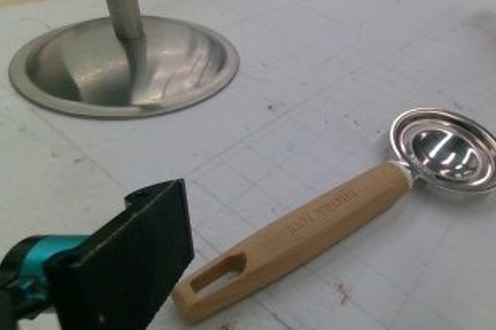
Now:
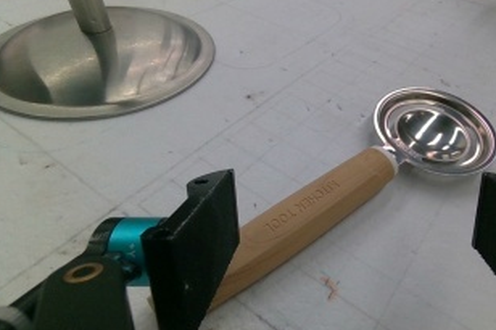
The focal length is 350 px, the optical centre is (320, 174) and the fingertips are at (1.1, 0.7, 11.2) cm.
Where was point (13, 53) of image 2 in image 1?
[51, 54]
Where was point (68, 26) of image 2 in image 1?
[104, 31]
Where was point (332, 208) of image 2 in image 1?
[349, 216]
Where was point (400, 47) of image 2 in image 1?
[415, 69]
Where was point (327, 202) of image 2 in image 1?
[345, 210]
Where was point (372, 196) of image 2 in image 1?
[386, 208]
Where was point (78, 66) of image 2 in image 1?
[111, 69]
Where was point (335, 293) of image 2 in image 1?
[348, 299]
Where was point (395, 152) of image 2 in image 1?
[410, 167]
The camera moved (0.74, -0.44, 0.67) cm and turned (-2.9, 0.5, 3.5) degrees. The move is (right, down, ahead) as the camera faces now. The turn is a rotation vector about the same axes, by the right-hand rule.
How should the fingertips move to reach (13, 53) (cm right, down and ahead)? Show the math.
Match in image 1: (51, 54)
Lens distortion: small
With the camera's turn undone = (51, 54) rotated by (2.9, -0.5, -3.5) degrees = (34, 50)
Disparity in x = 34 - 13 = 21 px
Pixels from centre = 34 - 320 = -286 px
Depth = (focal length × move right - pixels from centre × move ahead) / disparity = (350 × 0.74 - (-286) × 0.67) / 21 = (259 - (-191.62)) / 21 = 450.62 / 21 = 21.5 cm
Right of the camera ≈ -19.1 cm
Down from the camera ≈ -7.5 cm
From the fingertips = (right, down, depth) - fingertips = (-19.1, -7.5, 21.5) - (1.1, 0.7, 11.2) = (-20.2, -8.2, 10.3) cm
Is that point where the fingertips would close? no
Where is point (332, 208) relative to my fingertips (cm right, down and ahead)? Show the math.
Match in image 1: (349, 216)
Lens distortion: small
With the camera's turn undone = (349, 216) rotated by (2.9, -0.5, -3.5) degrees = (348, 196)
Disparity in x = 348 - 332 = 16 px
Pixels from centre = 348 - 320 = 28 px
Depth = (focal length × move right - pixels from centre × move ahead) / disparity = (350 × 0.74 - 28 × 0.67) / 16 = (259 - 18.76) / 16 = 240.24 / 16 = 15.0 cm
Right of the camera = (x - centre x) × depth / focal length = (332 - 320) × 15.0 / 350 = 0.5 cm
Down from the camera = (y - centre y) × depth / focal length = (208 - 174) × 15.0 / 350 = 1.5 cm
From the fingertips = (right, down, depth) - fingertips = (0.5, 1.5, 15.0) - (1.1, 0.7, 11.2) = (-0.6, 0.8, 3.8) cm
Is that point where the fingertips would close? no
